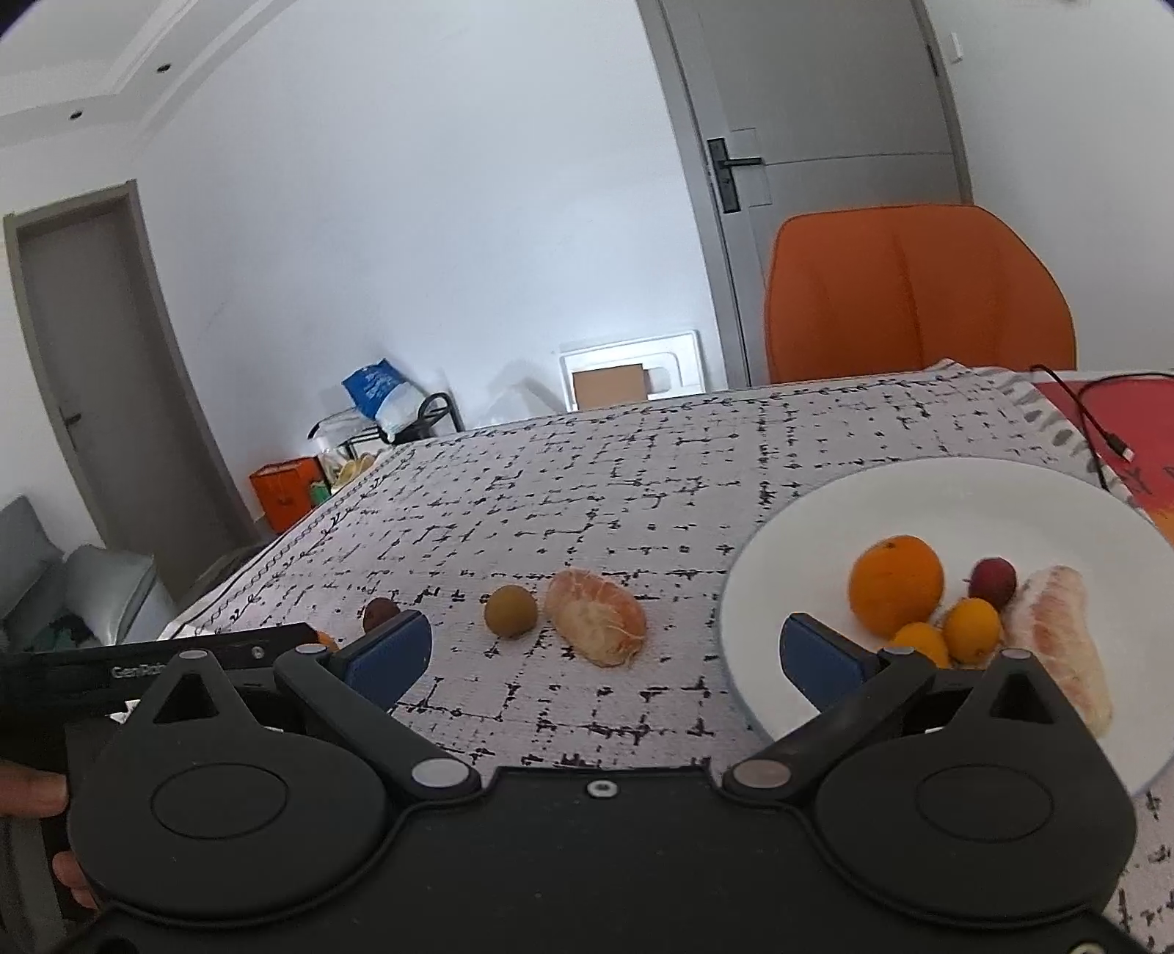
The peeled segment at (x=593, y=610) less wide than 5 centimetres?

Yes

The white plate at (x=976, y=508) or the red fruit at (x=992, y=577): which one is nearer the camera? Reply in plain English.

The red fruit, I think.

What distance is the brown fruit at (x=511, y=610) from the camera at? Roughly is fine. Reply in plain English.

About 27 centimetres from the camera.

